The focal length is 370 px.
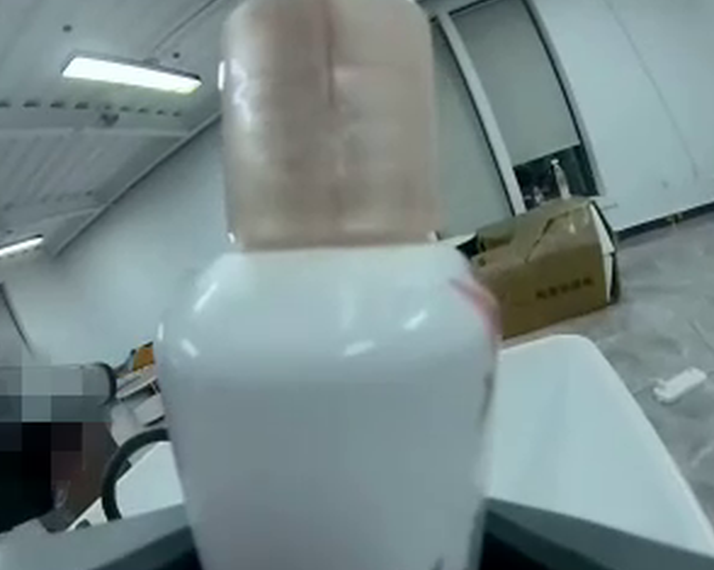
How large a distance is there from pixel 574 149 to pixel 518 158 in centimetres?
57.3

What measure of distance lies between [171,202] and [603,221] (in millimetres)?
4676

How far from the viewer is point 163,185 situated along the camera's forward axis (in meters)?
4.43

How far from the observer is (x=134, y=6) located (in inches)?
75.73

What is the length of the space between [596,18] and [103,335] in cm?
784.6

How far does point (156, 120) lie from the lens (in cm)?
347.4

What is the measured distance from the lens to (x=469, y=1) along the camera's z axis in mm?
3090

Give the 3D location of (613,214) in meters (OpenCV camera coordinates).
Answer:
(2.476, -0.719, 3.137)

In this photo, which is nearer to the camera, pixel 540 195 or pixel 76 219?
pixel 540 195

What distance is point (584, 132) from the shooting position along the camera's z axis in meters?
3.09

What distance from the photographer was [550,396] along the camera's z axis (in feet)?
2.91

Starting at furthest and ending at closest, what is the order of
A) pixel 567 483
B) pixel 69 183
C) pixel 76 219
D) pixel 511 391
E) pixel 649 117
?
pixel 76 219 > pixel 69 183 > pixel 649 117 > pixel 511 391 > pixel 567 483

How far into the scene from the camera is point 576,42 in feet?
9.38

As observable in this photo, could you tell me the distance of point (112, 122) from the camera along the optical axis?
263.5cm

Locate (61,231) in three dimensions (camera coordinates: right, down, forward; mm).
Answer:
(-4759, -944, 4998)

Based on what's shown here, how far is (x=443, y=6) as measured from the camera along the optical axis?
3164 mm

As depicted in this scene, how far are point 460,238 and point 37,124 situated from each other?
3680mm

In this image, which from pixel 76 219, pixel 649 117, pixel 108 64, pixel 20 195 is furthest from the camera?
pixel 76 219

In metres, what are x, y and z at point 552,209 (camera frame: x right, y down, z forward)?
(1.242, -0.494, 2.174)

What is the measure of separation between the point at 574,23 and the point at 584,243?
8.240 ft

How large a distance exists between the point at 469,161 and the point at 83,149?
409.1cm

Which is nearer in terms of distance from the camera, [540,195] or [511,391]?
[511,391]

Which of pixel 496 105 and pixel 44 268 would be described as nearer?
pixel 496 105
